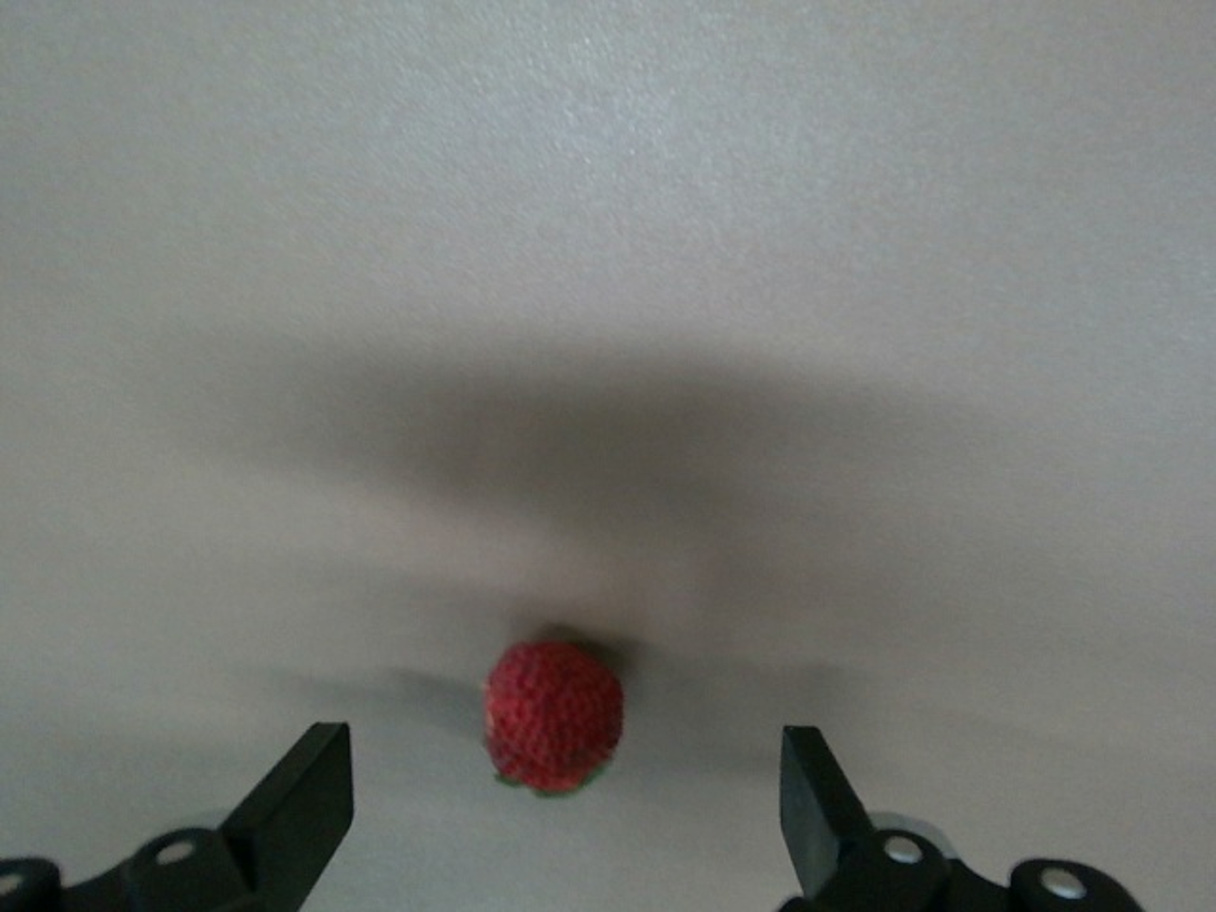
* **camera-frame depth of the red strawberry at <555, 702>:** 15 cm
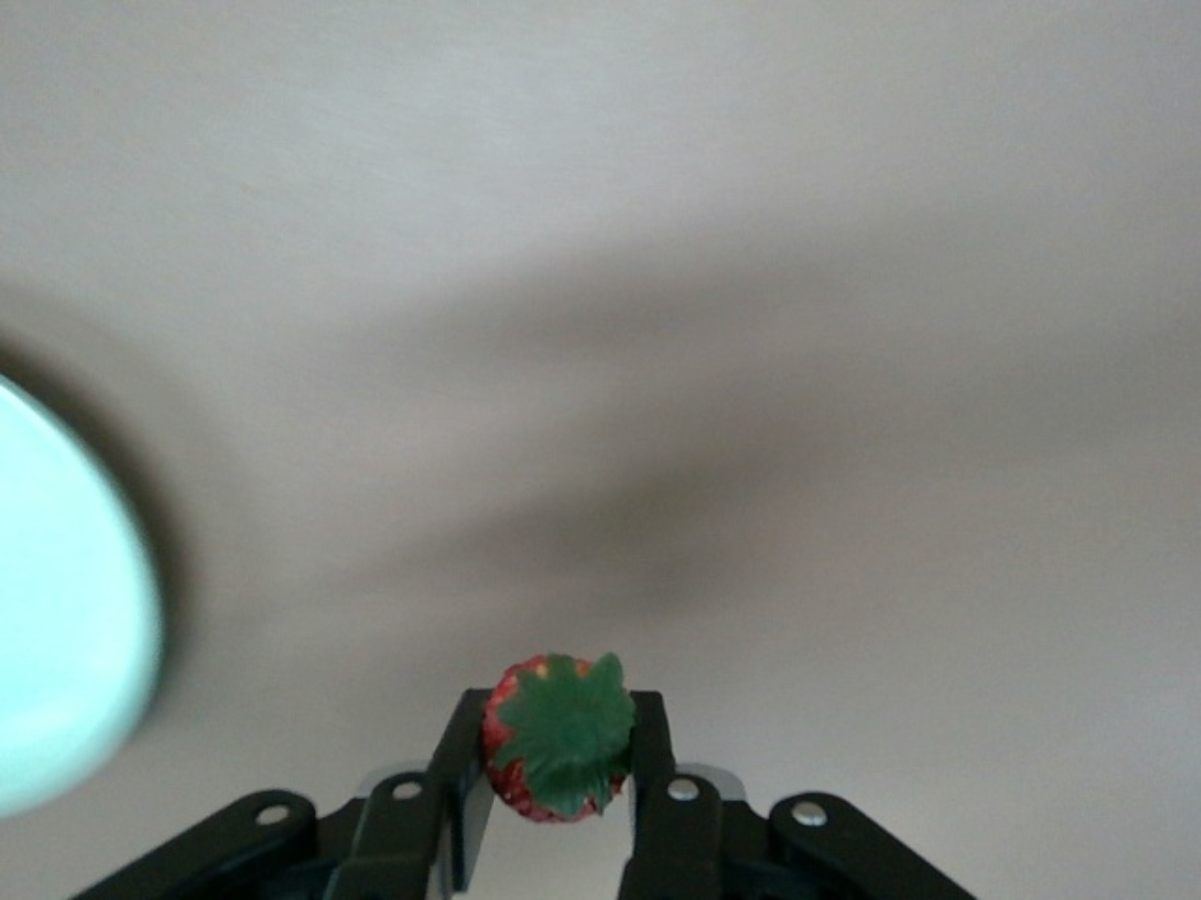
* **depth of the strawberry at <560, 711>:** 14 cm
